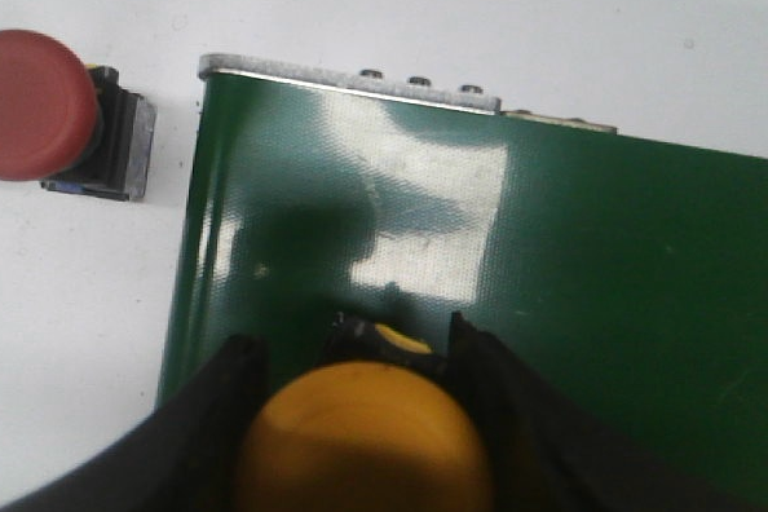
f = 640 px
My hand camera: how far up or down to the red button from my aim (m)? No need to be exact. Count up as positive.
=> 0.05
Along the approach vector, what's the offset from the TCP to the red button (m)? No need to be exact.
=> 0.06
Work out how far left or right the red button is from the claw. Use m. No need to be exact. Use signs: + is right.
=> -0.08
